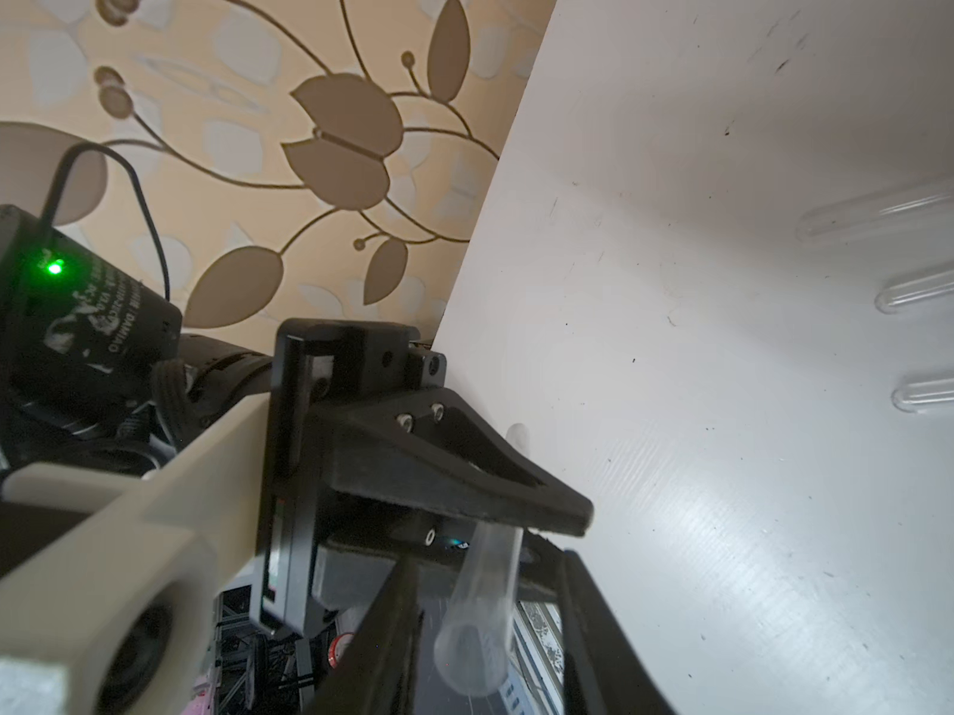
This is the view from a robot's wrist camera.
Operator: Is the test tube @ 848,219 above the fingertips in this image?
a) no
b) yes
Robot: b) yes
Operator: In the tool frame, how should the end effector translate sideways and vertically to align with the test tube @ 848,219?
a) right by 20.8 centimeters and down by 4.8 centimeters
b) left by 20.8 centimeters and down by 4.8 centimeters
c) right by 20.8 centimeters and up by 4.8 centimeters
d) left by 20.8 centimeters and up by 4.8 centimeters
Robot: c) right by 20.8 centimeters and up by 4.8 centimeters
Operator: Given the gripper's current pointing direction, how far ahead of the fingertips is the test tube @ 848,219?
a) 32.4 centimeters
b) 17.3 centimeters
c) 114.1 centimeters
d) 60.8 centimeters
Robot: b) 17.3 centimeters
